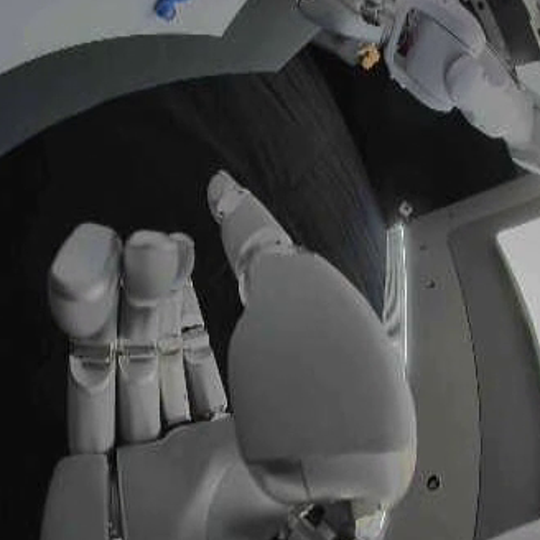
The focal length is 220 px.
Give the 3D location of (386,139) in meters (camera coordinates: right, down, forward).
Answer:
(1.477, -1.296, 2.453)

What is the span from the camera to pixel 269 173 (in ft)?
3.765

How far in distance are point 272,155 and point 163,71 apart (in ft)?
3.169

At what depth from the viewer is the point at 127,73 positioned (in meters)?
0.220

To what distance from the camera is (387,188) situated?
106.68 inches

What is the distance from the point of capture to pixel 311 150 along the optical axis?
1570mm

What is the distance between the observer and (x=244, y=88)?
43.89 inches

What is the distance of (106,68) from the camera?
0.180 m

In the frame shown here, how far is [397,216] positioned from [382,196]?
33.5cm

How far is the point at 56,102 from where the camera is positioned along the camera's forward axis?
15.0 cm

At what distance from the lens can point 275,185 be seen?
3.850ft

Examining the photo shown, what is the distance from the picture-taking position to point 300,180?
1375 millimetres

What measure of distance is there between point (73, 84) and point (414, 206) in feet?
11.415

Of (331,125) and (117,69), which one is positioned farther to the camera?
(331,125)

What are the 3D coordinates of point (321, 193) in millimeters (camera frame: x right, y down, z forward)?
(378, -437, 1558)

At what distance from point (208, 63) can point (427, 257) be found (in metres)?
2.705

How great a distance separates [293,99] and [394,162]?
1750 millimetres

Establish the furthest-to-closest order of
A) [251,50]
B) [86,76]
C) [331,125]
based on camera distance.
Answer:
[331,125] → [251,50] → [86,76]

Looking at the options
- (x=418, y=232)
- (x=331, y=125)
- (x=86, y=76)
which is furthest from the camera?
(x=418, y=232)

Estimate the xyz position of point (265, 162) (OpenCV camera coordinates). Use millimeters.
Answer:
(-11, -461, 1145)

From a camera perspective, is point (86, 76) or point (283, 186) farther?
point (283, 186)

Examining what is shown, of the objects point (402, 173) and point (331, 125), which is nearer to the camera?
point (331, 125)

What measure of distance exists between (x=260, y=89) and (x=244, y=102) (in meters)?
0.236
